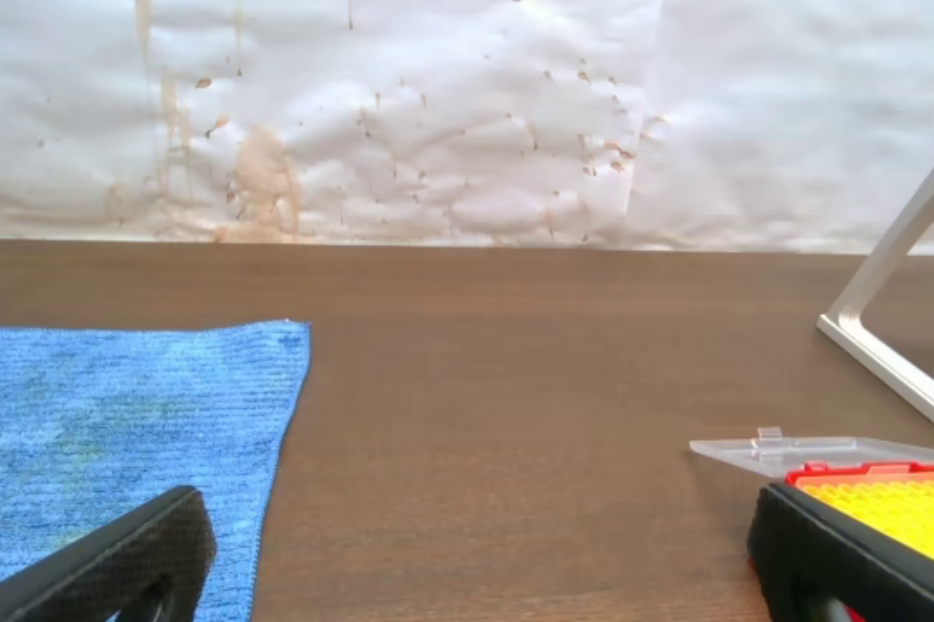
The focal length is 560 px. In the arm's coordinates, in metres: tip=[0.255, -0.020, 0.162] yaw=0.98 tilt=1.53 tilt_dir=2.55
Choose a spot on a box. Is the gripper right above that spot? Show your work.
Box: pixel (919, 508)
Going straight down, the gripper lands: below the image
Gap right in the image ≈ 0.221 m
Gap up in the image ≈ 0.137 m
Image right, in the arm's axes = (cos(yaw), sin(yaw)) = (cos(0.98), sin(0.98)) = (0.557, 0.830)
Image up, in the arm's axes = (-sin(yaw), cos(yaw)) = (-0.830, 0.557)
Move = gap right × image right + gap up × image up = 0.221 × (0.557, 0.830) + 0.137 × (-0.830, 0.557) = (0.009, 0.260) m
Target = tip + move = (0.255, -0.020) + (0.009, 0.260) = (0.264, 0.240) m
Length of the move = √(0.009² + 0.260²) = 0.260 m
Lined up (within 0.02 m)? 0.260 ≥ 0.02, so no
